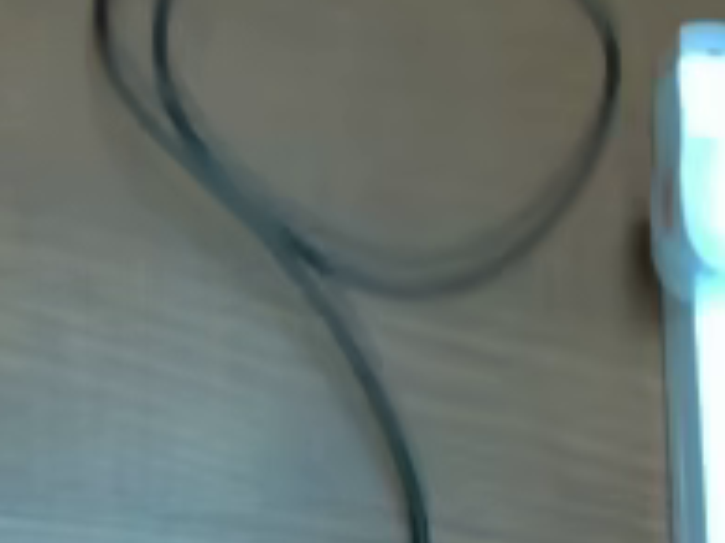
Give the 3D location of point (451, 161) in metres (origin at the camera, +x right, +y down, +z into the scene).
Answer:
(0.031, -0.040, 0.436)

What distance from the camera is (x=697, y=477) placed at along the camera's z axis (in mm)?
385

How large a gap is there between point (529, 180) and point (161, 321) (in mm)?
144

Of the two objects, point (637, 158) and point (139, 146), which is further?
point (637, 158)

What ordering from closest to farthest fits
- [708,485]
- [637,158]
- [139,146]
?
1. [708,485]
2. [139,146]
3. [637,158]

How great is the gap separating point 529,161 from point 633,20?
0.086 m

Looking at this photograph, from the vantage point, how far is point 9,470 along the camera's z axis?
1.166ft

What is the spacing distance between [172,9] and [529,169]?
0.143 metres

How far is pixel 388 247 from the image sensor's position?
415mm

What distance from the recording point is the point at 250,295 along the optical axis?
15.62 inches

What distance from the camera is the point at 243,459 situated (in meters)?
0.373

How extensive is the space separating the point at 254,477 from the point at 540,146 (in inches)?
6.47

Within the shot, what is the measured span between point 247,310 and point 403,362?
53 mm

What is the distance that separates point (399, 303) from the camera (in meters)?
0.407

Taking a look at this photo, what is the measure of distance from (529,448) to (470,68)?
146mm

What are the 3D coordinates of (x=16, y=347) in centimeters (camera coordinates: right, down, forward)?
(-10.9, 2.4, 37.2)

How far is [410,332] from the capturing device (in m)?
0.403

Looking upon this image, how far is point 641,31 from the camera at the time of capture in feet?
1.577

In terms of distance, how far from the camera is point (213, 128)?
0.421 m

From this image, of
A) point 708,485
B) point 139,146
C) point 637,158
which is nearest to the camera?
point 708,485

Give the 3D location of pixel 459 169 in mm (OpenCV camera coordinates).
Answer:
(33, -37, 435)

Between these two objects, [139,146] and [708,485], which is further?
[139,146]
